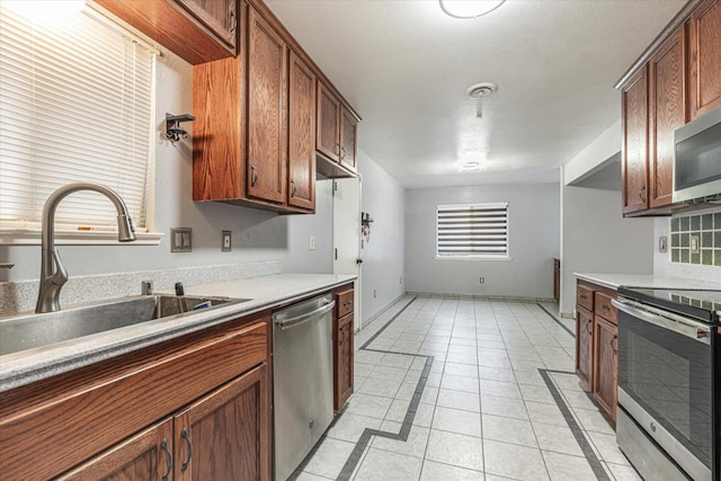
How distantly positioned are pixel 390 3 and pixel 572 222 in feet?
14.2

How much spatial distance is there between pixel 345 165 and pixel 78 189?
1.86 m

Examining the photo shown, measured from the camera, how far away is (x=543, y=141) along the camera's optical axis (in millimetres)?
3715

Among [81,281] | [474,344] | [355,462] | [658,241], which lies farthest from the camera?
[474,344]

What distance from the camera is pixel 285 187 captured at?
1.90 meters

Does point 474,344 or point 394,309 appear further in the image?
point 394,309

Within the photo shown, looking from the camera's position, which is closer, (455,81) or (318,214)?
(455,81)

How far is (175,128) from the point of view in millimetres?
1542

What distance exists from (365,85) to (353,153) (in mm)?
595

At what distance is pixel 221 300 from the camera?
1.32m

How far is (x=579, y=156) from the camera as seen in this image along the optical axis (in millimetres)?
4145

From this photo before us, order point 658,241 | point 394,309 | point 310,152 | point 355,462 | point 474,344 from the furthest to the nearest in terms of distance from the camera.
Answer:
point 394,309 → point 474,344 → point 658,241 → point 310,152 → point 355,462

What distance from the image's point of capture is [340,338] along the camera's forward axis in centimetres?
203

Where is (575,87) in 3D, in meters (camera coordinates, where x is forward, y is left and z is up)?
(2.43, -1.59, 1.14)

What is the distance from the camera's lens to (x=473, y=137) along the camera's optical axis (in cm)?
360

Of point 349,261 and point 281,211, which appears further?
point 349,261

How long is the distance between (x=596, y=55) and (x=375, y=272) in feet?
11.4

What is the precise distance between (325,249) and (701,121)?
2.65 meters

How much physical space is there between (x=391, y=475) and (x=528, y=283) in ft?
18.4

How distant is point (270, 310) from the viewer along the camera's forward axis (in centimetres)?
136

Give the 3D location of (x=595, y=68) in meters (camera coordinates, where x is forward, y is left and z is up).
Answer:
(2.17, -1.55, 1.14)

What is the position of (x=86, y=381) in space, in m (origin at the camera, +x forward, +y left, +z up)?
(0.71, 0.60, -0.31)

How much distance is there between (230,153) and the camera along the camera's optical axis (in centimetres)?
157
